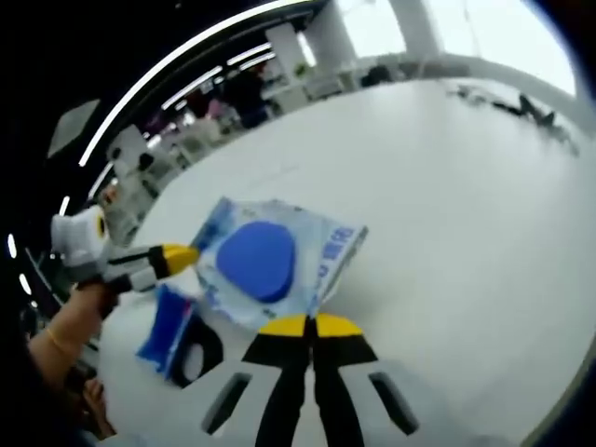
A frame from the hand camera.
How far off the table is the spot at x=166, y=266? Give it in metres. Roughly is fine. Its height is 0.09 meters.
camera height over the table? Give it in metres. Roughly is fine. The camera is at 0.19 meters.
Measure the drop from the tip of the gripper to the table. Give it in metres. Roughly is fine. The drop is 0.06 meters.
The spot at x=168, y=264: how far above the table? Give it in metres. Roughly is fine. Its height is 0.09 meters.
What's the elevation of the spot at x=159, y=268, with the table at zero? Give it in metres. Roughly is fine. It's 0.09 meters up.
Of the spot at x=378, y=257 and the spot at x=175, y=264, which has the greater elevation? The spot at x=175, y=264 is higher.
